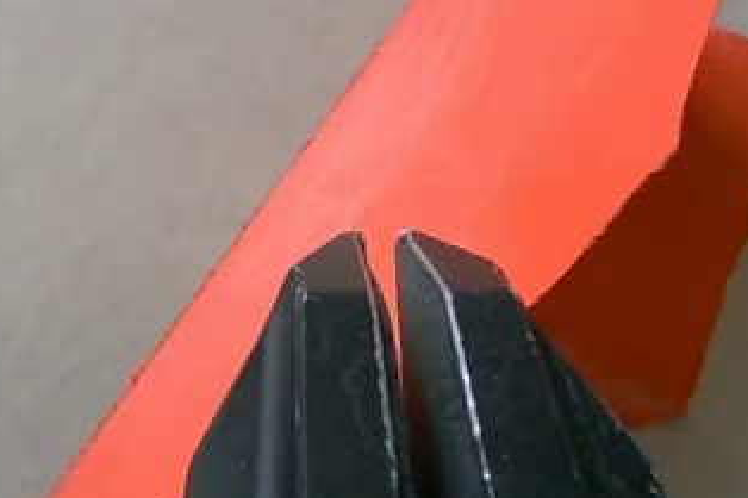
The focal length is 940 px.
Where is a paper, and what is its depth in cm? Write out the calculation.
Location: (489, 77)
Edge pixels: (322, 127), (687, 396)
Span in the image = √((687 − 322)² + (396 − 127)²) = 453 px
Real span ≈ 7.5 cm
Distance from the camera = focal length × real span ÷ span in the image = 940 × 7.5 ÷ 453 = 15.6 cm
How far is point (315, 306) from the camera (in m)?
0.072
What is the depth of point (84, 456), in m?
0.133
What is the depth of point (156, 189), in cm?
15.8
